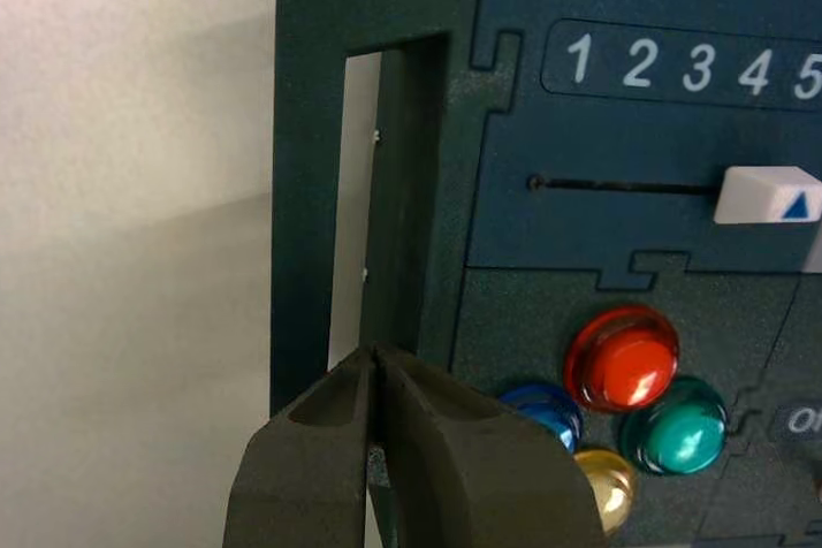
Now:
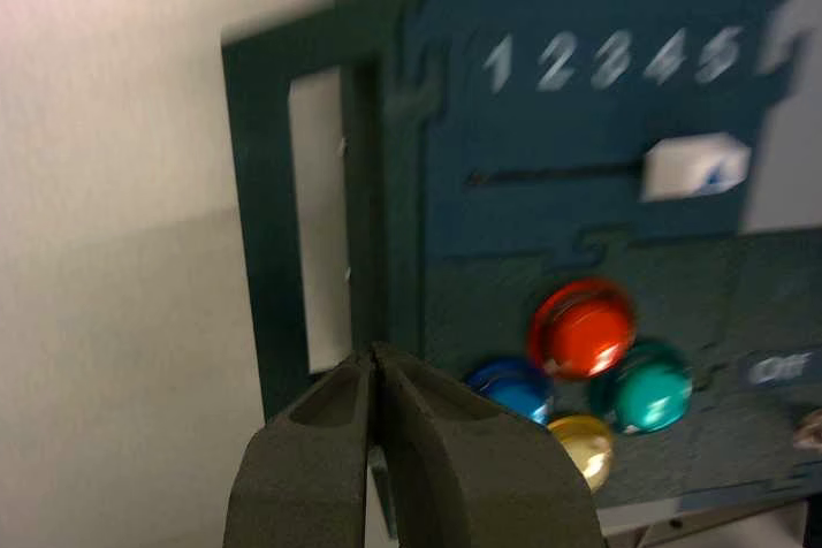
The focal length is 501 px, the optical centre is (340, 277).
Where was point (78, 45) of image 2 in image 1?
[129, 143]
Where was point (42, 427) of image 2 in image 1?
[90, 497]
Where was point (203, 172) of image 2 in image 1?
[249, 257]
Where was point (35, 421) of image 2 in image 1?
[84, 492]
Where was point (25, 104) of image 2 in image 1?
[77, 200]
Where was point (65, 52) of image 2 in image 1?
[115, 150]
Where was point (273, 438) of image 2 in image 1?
on the gripper
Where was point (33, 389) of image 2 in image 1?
[83, 463]
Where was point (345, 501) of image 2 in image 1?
on the gripper
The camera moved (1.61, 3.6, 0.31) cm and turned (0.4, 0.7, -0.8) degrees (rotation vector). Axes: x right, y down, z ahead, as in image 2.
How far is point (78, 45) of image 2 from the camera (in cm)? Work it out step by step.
In image 1: (129, 143)
Lens distortion: small
With the camera's turn undone = (129, 143) rotated by (-0.4, -0.7, 0.8) degrees = (124, 143)
Parallax in y = 143 - 45 = 98 px
Pixels from centre = 143 - 277 = -134 px
Depth = (focal length · move down - pixels from centre · move ahead) / parallax = (501 · 3.6 - (-134) · 0.31) / 98 = (1803.6 - (-41.54)) / 98 = 1845.14 / 98 = 18.8 cm
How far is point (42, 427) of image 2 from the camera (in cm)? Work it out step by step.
In image 1: (90, 497)
Lens distortion: small
With the camera's turn undone = (90, 497) rotated by (-0.4, -0.7, 0.8) degrees = (78, 499)
Parallax in y = 499 - 427 = 72 px
Pixels from centre = 499 - 277 = 222 px
Depth = (focal length · move down - pixels from centre · move ahead) / parallax = (501 · 3.6 - 222 · 0.31) / 72 = (1803.6 - 68.82) / 72 = 1734.78 / 72 = 24.1 cm
